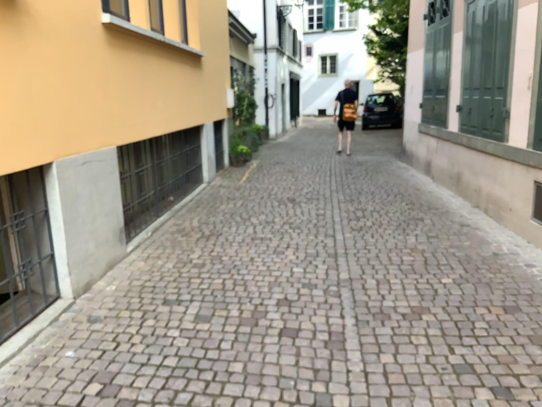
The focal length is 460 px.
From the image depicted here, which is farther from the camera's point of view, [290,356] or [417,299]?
[417,299]

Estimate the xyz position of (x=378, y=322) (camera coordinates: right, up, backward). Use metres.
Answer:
(0.74, -0.78, -3.02)

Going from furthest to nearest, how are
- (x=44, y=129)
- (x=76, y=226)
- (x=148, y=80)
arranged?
(x=148, y=80) → (x=76, y=226) → (x=44, y=129)

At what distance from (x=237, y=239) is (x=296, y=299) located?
147cm

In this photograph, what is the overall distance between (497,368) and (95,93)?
133 inches

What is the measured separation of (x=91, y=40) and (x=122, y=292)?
1983 mm

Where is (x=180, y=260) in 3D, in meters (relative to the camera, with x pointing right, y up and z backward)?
(-0.78, -0.52, -4.12)

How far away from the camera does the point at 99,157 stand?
367 cm

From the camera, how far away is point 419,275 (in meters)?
3.71

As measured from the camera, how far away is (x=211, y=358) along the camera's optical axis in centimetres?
262

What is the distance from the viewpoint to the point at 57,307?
319 centimetres

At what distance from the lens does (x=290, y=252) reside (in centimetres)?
434

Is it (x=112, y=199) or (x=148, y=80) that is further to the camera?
(x=148, y=80)

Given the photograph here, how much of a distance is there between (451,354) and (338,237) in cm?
221

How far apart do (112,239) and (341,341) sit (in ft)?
7.14

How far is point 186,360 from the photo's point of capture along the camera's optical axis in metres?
2.60

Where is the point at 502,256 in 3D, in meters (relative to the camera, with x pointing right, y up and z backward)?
(2.10, -0.47, -4.07)

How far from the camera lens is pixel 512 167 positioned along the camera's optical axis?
4887mm

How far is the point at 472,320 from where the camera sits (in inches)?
117

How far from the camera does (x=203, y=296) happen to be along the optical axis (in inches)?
134

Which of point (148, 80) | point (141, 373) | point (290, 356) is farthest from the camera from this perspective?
point (148, 80)

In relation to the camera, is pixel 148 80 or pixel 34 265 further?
pixel 148 80

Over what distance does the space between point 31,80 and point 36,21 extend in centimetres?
39
